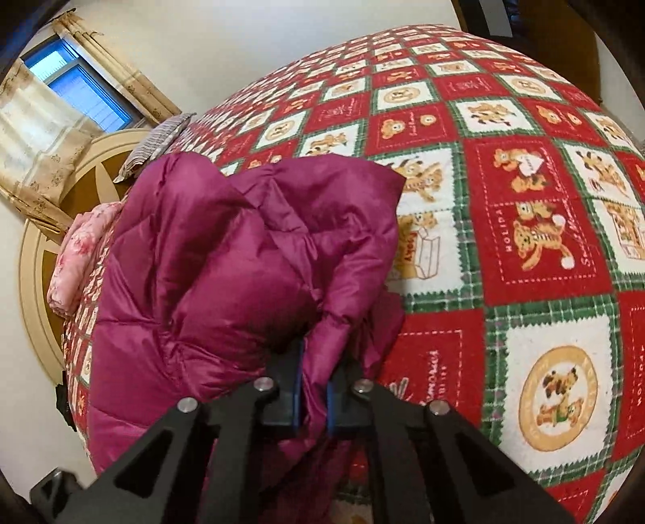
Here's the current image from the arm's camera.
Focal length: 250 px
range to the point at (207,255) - 10 cm
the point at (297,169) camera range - 12 cm
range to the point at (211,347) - 9 cm
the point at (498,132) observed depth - 15 cm
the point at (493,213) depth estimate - 12 cm
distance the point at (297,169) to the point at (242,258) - 6 cm
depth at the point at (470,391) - 9 cm
